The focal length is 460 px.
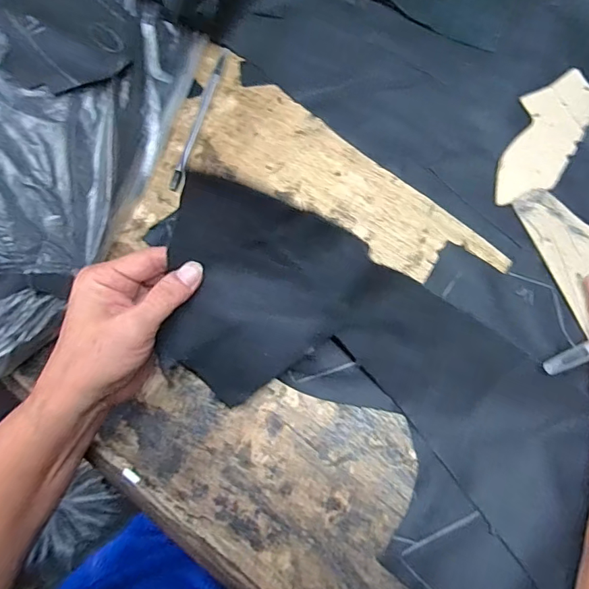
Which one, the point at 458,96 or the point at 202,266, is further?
the point at 458,96

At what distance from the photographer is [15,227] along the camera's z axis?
1.053 feet

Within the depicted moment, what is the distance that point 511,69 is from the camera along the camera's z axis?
372 millimetres

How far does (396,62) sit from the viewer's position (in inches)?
15.60

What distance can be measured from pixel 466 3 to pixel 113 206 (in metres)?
0.359

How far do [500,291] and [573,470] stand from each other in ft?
0.427

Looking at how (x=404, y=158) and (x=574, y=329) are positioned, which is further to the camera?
(x=404, y=158)

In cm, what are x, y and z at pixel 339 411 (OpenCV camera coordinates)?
(3.4, 8.2, 34.4)

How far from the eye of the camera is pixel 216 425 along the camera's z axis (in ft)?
1.141

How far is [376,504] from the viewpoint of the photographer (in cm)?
32.9

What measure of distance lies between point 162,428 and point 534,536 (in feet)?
0.853

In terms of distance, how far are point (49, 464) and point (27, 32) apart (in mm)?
282

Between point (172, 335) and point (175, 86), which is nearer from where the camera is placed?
point (172, 335)

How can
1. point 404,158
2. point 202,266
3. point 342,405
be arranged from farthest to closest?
1. point 404,158
2. point 342,405
3. point 202,266

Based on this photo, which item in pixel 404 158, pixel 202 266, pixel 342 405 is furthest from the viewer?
pixel 404 158

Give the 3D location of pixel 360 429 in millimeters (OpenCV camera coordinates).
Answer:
(49, 93, 340)

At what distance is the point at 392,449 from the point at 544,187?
242 millimetres

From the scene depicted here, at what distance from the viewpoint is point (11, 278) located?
32.7cm

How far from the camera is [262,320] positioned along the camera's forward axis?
1.043 feet

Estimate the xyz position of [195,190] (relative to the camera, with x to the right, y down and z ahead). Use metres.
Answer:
(-0.054, -0.060, 0.260)

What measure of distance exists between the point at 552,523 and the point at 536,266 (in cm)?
17.8

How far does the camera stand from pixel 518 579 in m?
0.306

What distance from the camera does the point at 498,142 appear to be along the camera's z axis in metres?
0.366
